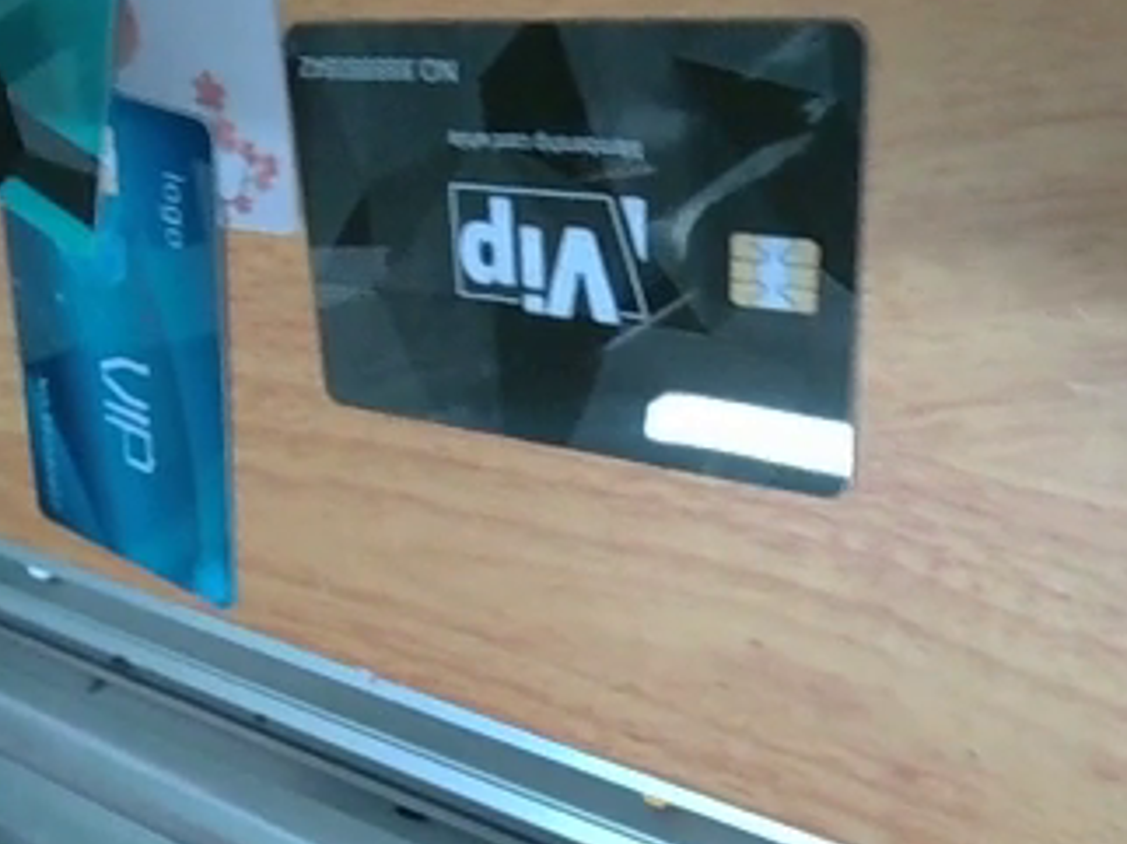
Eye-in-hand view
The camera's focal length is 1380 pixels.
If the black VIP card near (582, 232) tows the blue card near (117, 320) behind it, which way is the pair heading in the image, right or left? right
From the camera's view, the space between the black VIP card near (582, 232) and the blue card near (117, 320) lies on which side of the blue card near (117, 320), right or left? right
